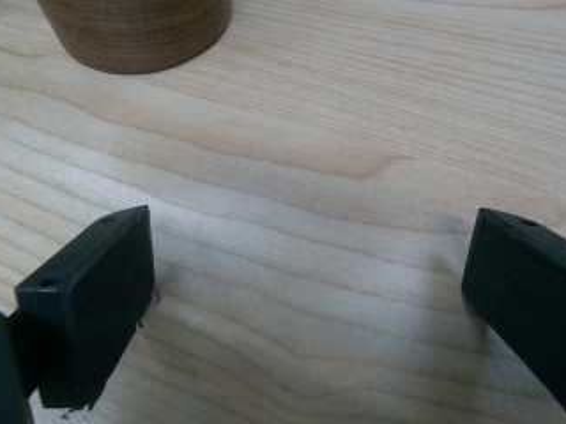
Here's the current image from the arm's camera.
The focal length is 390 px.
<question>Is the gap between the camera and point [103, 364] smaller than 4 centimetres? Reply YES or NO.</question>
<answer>NO</answer>
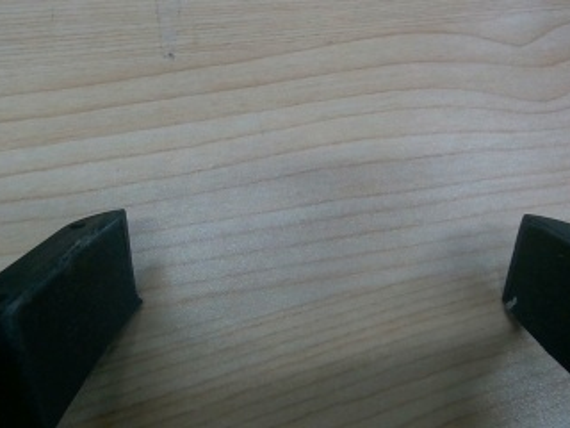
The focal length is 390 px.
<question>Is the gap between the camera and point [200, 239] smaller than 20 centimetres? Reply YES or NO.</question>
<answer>YES</answer>
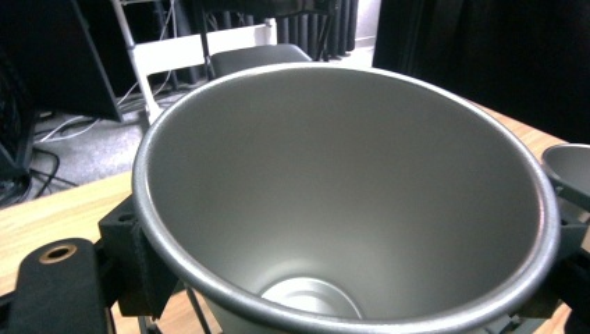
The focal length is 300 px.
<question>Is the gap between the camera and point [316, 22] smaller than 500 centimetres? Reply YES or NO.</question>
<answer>YES</answer>
